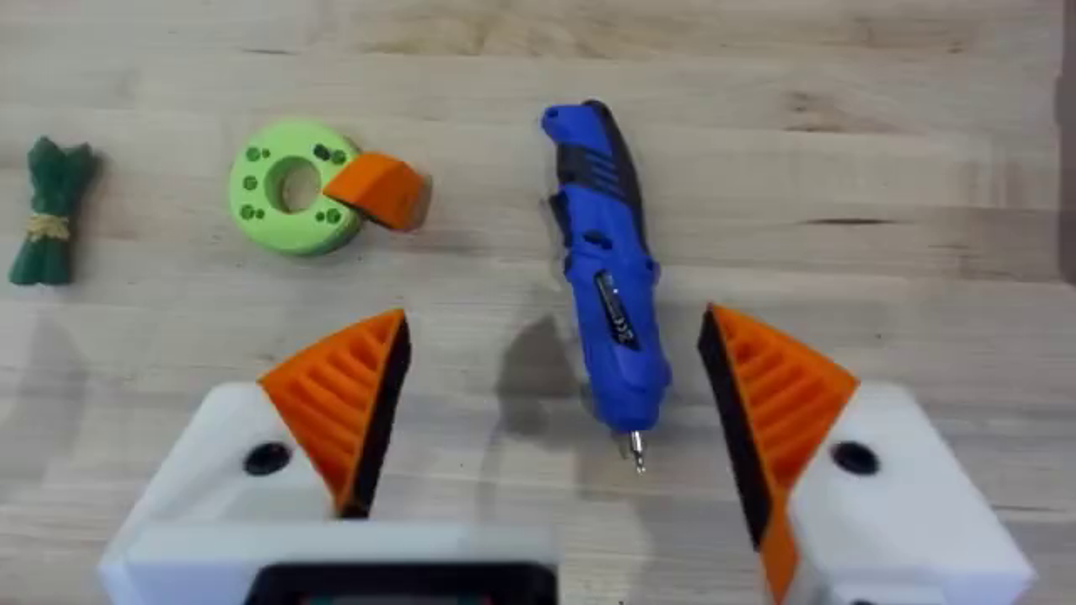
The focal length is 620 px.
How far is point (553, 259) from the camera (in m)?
0.401
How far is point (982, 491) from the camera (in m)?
0.371
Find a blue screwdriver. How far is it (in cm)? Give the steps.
Location: (611, 268)
Edge pixels: (575, 105), (646, 430)
Size in the image = √((646 - 575)² + (430 - 105)²) = 333 px
True size ≈ 19.8 cm
Distance from the camera = focal length × true size / size in the image = 620 × 19.8 / 333 = 36.9 cm
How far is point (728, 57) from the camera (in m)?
0.404
